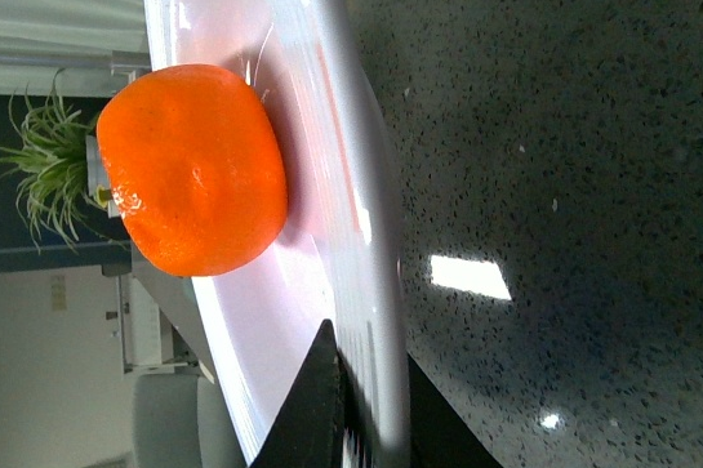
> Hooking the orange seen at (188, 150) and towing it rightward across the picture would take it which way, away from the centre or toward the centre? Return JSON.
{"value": "toward the centre"}
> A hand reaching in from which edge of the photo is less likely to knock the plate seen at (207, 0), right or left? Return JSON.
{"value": "right"}
